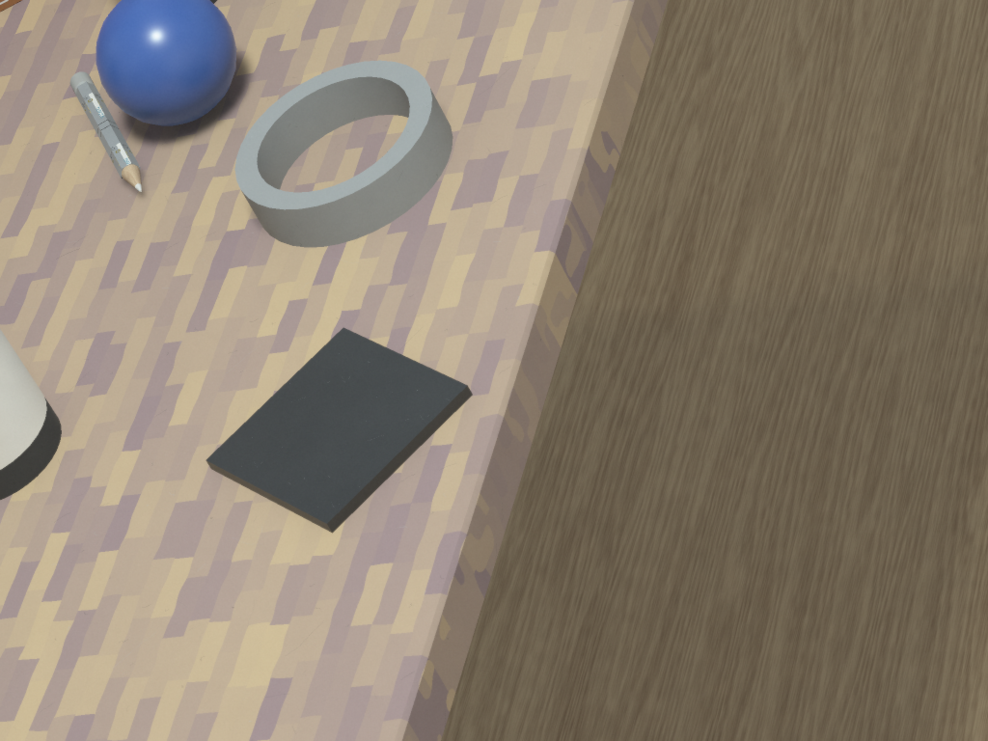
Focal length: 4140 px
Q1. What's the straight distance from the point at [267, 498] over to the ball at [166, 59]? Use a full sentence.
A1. The segment joining the point at [267, 498] and the ball at [166, 59] has a length of 0.27 m.

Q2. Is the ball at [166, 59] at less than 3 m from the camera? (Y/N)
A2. Y

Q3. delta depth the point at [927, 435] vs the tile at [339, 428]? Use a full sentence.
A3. From the camera, the point at [927, 435] is more distant than the tile at [339, 428] by 1.20 m.

